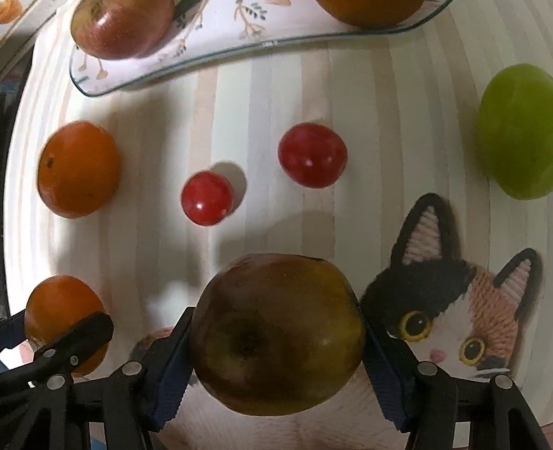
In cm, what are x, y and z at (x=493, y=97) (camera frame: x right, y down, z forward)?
(9.1, -5.5, 8.3)

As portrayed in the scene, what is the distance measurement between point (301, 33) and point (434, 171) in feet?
0.295

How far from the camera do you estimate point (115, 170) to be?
152 millimetres

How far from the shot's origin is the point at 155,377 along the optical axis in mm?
69

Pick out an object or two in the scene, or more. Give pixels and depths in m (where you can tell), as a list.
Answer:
- floral plate (234, 21): 0.139 m
- dark brownish apple (277, 333): 0.077 m
- red apple (122, 12)
- cat mat (454, 331): 0.114 m
- green fruit (526, 137)

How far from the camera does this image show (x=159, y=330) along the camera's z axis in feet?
0.512

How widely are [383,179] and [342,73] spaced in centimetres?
6.1

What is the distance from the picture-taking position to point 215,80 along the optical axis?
14.9 cm

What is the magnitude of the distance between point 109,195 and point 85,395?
0.127 metres

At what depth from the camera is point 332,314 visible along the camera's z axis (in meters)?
0.081

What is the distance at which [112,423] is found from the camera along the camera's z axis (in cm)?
4.7

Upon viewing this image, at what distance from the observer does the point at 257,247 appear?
5.52 inches

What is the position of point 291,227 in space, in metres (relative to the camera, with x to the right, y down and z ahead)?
(0.007, 0.001, 0.136)

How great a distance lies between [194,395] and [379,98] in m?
0.203

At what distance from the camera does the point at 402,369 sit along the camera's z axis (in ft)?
0.229

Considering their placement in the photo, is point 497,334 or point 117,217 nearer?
point 497,334

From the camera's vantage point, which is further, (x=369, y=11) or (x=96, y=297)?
(x=96, y=297)
